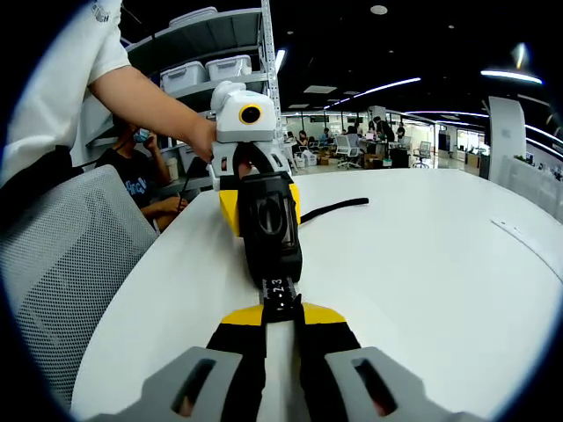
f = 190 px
Relative to the camera, the case @ [270, 228] sits at a depth of 5.2 in.
In camera coordinates, the spot at [348, 120] has a depth of 208.8 in.
From the lens, the spot at [296, 296] is about 4.8 in away.
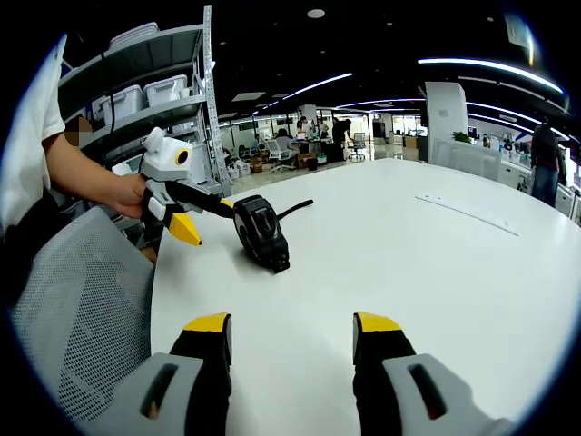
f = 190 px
Relative to the camera, the spot at [201, 130] sits at a depth of 50.3 in.
In camera coordinates, the case @ [261, 232] has a depth of 9.2 in.
From the lens, the spot at [357, 213] is about 14.5 in away.
